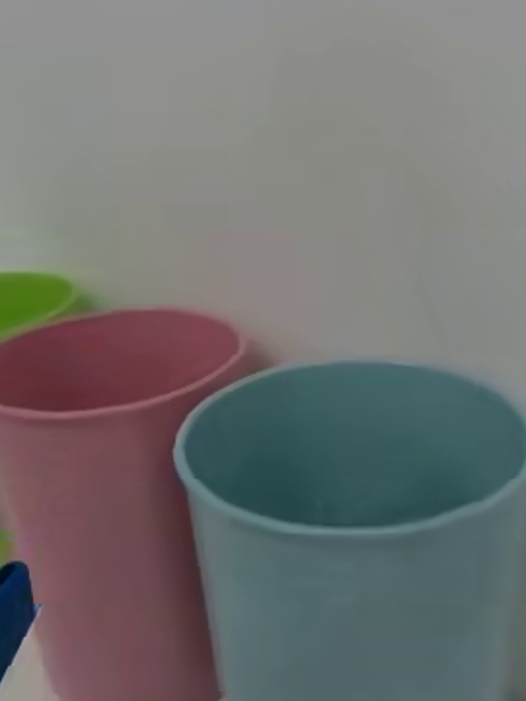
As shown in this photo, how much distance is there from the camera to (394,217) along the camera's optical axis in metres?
0.419

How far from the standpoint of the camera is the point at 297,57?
428 mm

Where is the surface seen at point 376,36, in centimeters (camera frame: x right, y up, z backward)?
(5.9, 16.2, -39.2)

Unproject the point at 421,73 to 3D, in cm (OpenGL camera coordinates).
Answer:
(8.0, 14.0, -38.3)

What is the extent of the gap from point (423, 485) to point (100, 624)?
0.667ft

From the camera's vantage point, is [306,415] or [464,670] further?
[306,415]

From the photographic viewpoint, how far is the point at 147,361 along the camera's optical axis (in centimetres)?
54.1

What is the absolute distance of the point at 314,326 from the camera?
0.483 m

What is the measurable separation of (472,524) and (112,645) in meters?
0.261

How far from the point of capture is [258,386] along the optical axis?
41.3 cm

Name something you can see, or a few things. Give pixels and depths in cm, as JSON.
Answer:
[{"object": "light blue bin", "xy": [361, 610], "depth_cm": 29.3}]

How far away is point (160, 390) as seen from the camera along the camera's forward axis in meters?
0.546

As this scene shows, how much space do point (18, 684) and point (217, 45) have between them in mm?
432

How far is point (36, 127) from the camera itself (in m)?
0.605

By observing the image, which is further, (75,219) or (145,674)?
(75,219)

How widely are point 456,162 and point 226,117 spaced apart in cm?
15.7

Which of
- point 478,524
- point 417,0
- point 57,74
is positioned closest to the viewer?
point 478,524

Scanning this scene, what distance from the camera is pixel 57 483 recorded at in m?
0.412
